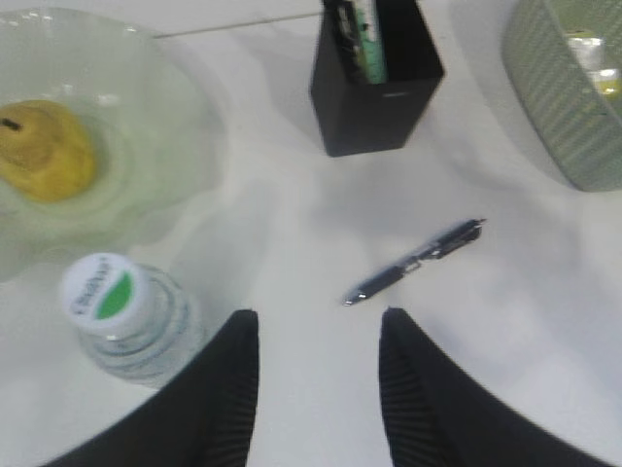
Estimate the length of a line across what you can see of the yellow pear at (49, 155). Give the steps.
True span ≈ 7.1 cm
Endpoints: (49, 101), (49, 201)
Span in the image = 201 - 101 = 100 px
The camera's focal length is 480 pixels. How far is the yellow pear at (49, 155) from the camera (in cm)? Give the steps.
Depth = focal length × true span / span in the image = 480 × 7.1 / 100 = 34.1 cm
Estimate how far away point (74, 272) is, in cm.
18.8
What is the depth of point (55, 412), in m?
0.33
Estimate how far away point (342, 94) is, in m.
0.35
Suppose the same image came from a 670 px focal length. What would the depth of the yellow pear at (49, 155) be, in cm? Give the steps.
Depth = focal length × true span / span in the image = 670 × 7.1 / 100 = 47.6 cm
